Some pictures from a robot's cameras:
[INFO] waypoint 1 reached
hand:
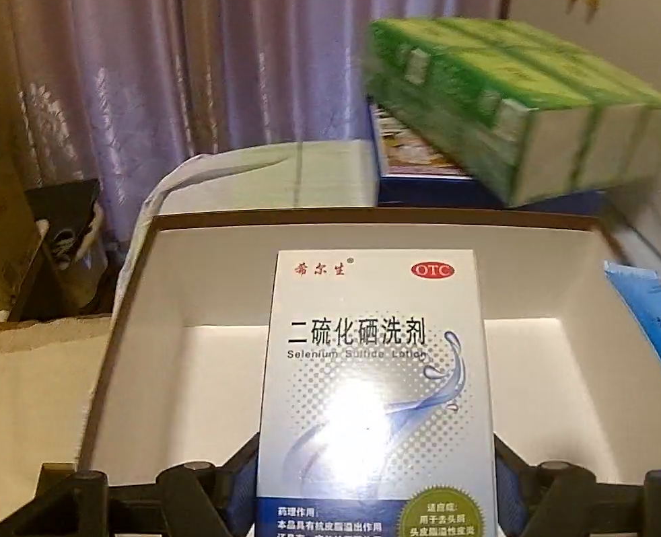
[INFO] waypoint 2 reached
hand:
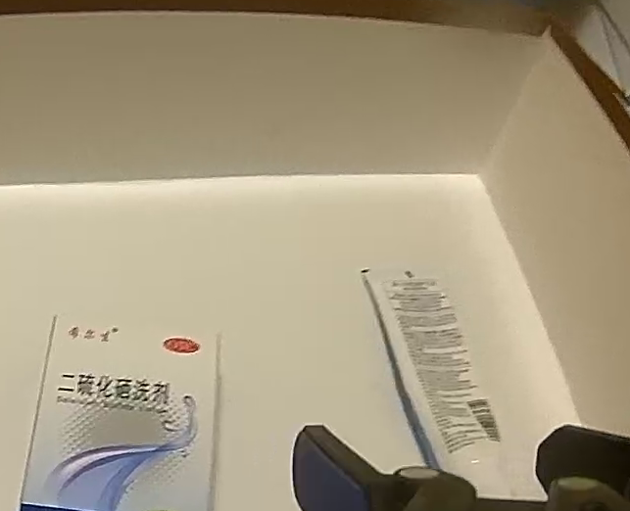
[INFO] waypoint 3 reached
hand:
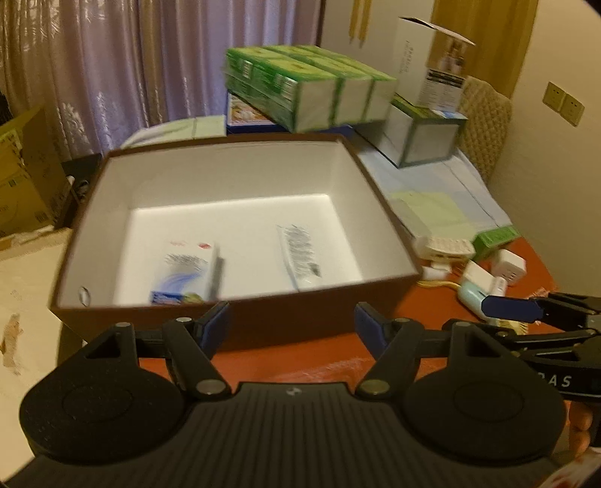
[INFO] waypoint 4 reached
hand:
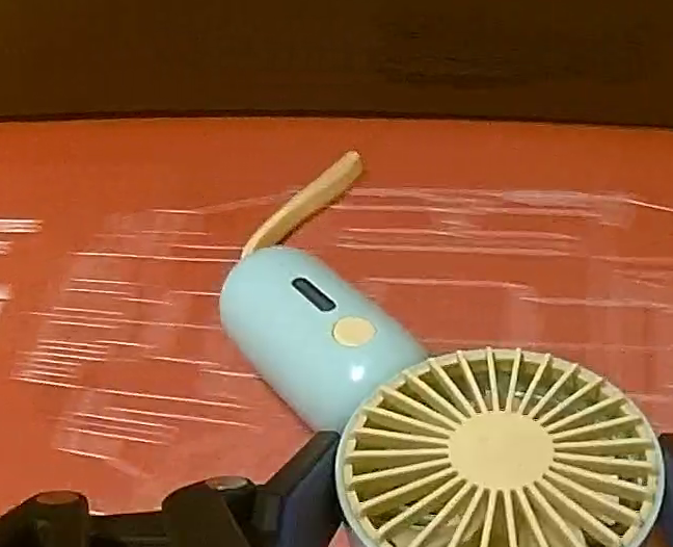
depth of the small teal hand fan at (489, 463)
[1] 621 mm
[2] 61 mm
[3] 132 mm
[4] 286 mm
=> 3
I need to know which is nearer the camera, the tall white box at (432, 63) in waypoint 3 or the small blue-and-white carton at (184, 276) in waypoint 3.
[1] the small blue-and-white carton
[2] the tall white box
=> 1
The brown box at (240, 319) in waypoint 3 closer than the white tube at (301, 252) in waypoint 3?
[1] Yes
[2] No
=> 1
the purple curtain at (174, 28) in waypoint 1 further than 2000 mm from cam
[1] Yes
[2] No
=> 2
